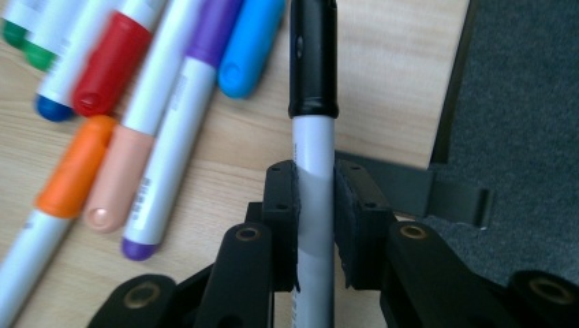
If you measured straight from the black marker at 312,103 to the black-capped marker at 312,137 with a ruler, what would you get (cm)? Digits only. -> 1.0
If you measured straight from the point at 499,187 to the point at 171,261 with a ruler, what would you get (cm)? Digits only. -> 85.4
If you measured straight from the point at 327,235 to the point at 83,77 with a ruler, what would you get (cm)? Digits only. -> 11.9
If you measured straight from the point at 372,22 to the point at 109,53 with a ruler, what would you get (cm)? Digits only. -> 11.5
